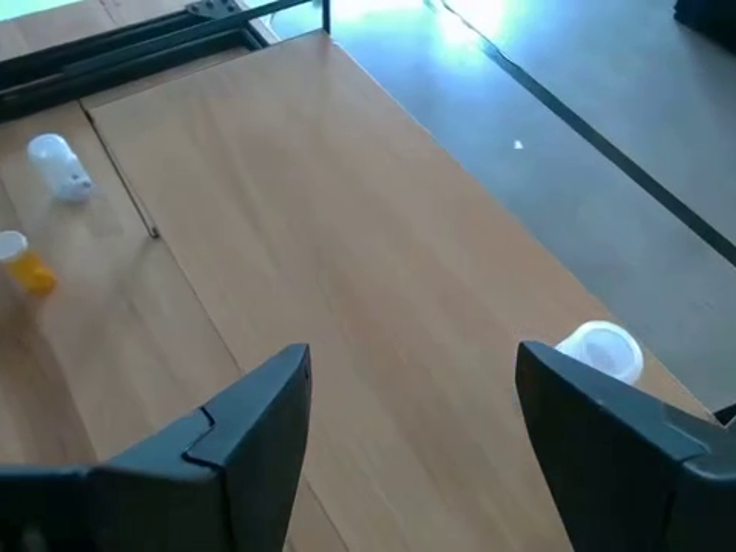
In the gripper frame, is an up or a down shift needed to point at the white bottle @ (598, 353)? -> Down.
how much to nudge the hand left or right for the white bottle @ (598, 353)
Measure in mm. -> Right: 89 millimetres.
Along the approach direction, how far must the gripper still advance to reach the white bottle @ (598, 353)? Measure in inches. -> 3.9 inches.
